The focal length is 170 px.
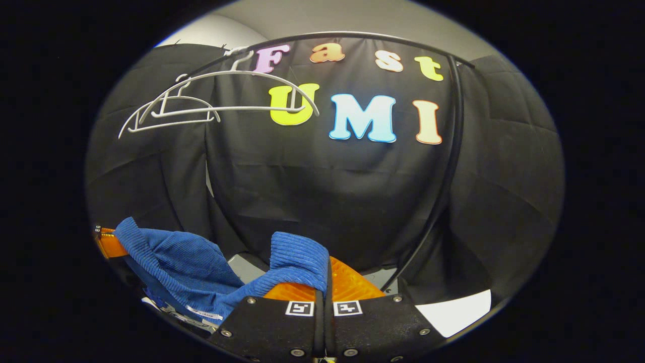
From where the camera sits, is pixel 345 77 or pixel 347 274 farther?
pixel 345 77

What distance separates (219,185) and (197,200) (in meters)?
0.199

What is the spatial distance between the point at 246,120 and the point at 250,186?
1.467ft

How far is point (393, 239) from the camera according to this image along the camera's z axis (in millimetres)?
883

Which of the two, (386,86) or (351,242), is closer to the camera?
(386,86)

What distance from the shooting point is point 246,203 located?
0.915m

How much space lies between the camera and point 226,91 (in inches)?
29.63

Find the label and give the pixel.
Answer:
[201,313]

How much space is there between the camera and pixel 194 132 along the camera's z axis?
0.719 meters

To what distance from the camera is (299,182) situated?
82.3 centimetres

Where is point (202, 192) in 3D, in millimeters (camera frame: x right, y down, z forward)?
(-796, 51, 838)

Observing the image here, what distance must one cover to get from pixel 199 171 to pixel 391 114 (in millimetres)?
1193

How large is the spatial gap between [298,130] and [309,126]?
6.5 centimetres

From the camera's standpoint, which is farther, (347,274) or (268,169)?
(268,169)

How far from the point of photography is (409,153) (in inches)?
28.41

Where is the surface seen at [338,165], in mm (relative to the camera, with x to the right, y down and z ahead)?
(72, -110, 779)

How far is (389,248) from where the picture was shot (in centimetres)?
91.7

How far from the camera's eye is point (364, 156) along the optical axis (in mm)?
754
